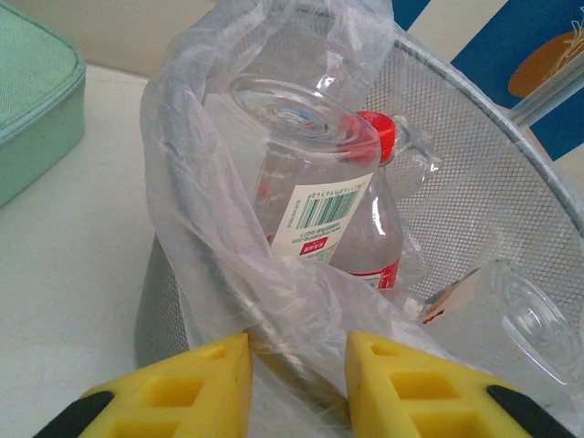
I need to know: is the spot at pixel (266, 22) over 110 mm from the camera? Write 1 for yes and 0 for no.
1
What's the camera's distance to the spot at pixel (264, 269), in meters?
0.086 m
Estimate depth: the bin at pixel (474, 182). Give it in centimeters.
25.3 cm
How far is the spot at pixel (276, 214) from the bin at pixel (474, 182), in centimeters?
19.6 cm
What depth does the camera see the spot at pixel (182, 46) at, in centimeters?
11.9 cm
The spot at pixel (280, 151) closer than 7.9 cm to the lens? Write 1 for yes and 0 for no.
0
